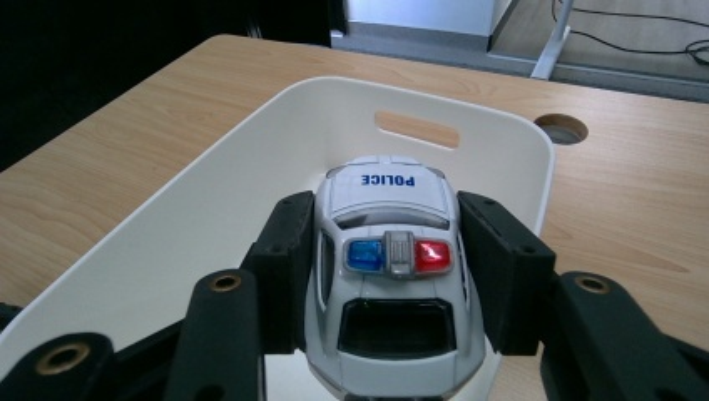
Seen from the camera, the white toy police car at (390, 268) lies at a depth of 3 in.
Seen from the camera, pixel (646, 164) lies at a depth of 12 in.
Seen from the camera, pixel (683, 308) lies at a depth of 9 in.
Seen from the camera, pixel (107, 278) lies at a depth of 8 in.
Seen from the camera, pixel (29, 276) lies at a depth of 12 in.
